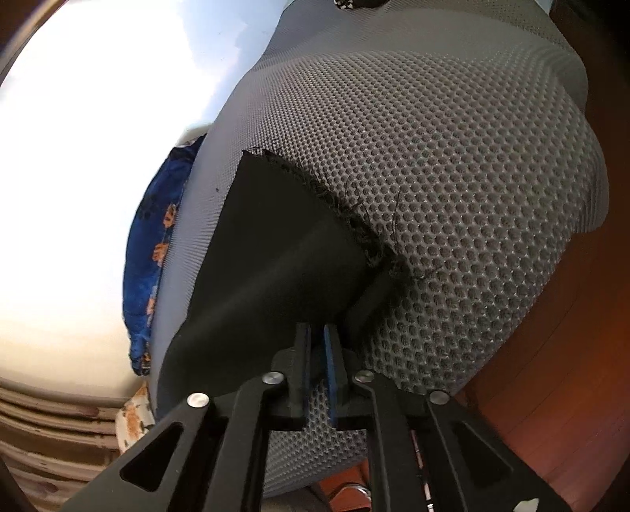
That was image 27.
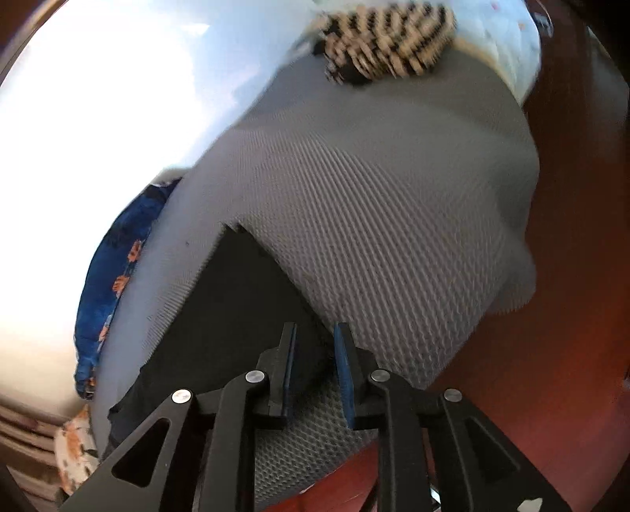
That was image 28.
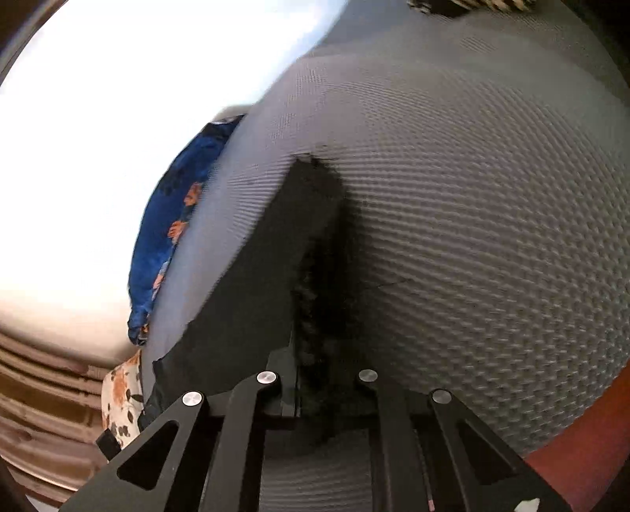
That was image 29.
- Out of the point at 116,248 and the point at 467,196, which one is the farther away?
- The point at 116,248
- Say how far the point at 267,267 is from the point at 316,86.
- 248 mm
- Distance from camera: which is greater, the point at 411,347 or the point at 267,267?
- The point at 267,267
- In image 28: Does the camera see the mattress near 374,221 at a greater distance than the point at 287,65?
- Nope
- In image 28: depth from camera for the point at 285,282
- 204 mm
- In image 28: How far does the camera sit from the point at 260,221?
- 270 mm
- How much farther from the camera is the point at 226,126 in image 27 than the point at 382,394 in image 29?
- 299 mm
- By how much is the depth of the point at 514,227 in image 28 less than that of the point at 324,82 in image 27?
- 54 mm
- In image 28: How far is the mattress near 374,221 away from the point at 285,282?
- 91 mm
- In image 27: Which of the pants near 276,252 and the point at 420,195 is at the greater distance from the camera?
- The pants near 276,252
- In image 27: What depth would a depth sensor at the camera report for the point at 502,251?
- 81 mm
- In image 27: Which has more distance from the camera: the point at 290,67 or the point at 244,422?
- The point at 290,67
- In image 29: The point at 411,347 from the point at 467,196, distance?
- 83 mm
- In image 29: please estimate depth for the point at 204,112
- 430 mm
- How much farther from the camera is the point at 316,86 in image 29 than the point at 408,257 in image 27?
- 143 mm
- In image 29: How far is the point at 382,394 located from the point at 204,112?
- 591 mm
